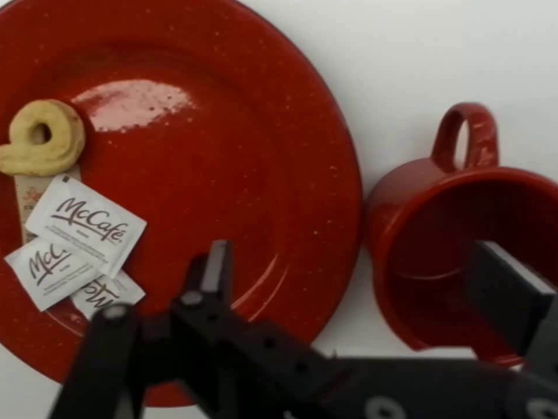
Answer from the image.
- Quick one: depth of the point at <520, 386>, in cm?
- Roughly 8.0 cm.
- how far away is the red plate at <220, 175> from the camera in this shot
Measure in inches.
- That's 10.4 in.
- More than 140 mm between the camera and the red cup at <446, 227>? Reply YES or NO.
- YES.
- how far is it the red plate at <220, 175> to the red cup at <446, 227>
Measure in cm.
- I'd say 14.0 cm.
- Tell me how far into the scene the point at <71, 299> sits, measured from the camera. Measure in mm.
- Depth: 282 mm.
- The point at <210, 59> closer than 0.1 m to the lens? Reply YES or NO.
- NO.
